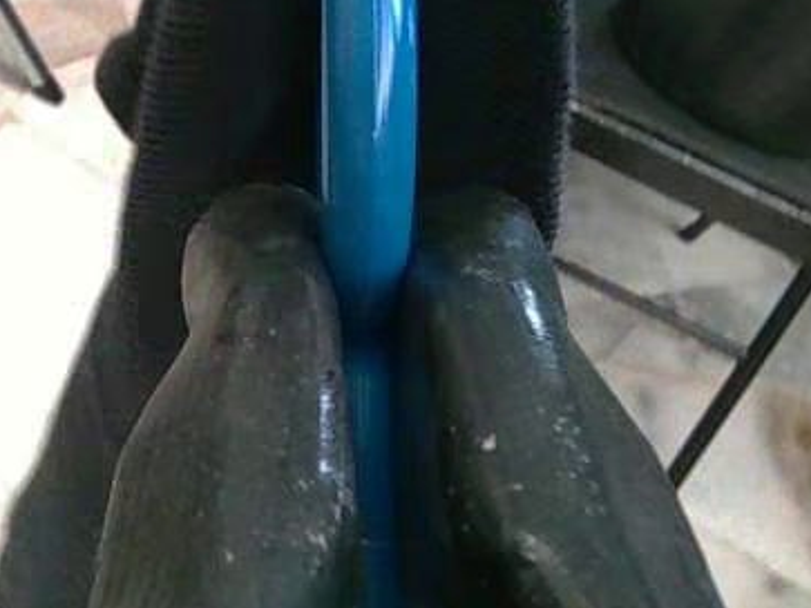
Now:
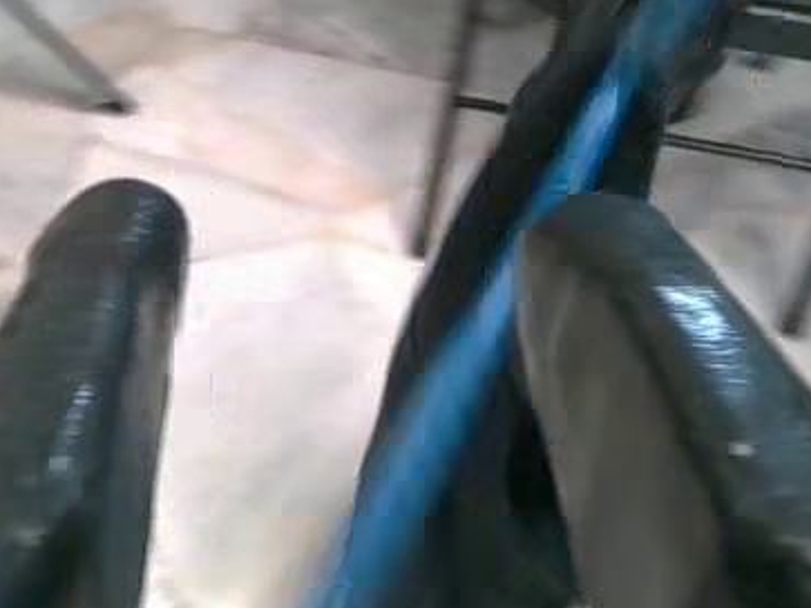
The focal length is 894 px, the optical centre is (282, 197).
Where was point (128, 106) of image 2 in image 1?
[60, 96]
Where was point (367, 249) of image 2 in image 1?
hidden
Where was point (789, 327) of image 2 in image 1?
hidden
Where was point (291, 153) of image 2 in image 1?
hidden
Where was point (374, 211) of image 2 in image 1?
hidden
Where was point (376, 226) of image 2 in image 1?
hidden
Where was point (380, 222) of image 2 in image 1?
hidden
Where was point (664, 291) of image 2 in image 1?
on the gripper
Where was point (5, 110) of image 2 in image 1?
out of view
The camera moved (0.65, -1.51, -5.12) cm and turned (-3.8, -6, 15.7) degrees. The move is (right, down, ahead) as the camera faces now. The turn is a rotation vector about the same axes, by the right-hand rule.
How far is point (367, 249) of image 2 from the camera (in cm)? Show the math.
Same point in image 1: hidden, so can't triangulate
Depth by eye ~ 102.0 cm
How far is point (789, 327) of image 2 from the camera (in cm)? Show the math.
Same point in image 1: hidden, so can't triangulate
Depth by eye ~ 93.9 cm
